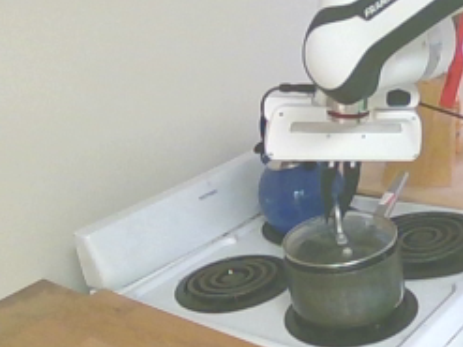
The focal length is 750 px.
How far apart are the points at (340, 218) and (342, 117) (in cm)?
15.5
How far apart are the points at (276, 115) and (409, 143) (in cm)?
17.4
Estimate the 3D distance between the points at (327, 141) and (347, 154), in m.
0.03
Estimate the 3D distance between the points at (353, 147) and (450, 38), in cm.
20.3
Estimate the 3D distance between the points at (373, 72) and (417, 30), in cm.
6.7
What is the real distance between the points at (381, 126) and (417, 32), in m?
0.26
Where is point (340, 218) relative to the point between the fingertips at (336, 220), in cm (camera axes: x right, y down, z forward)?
0.5, -0.3, -1.3
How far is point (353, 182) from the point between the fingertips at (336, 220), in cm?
6.6
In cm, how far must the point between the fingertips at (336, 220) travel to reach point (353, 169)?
8.4
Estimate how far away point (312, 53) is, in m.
0.77
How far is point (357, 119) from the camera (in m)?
0.92
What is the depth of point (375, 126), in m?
0.95
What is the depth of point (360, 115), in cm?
92.6
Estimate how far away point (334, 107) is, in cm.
90.2
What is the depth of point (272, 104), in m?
0.93
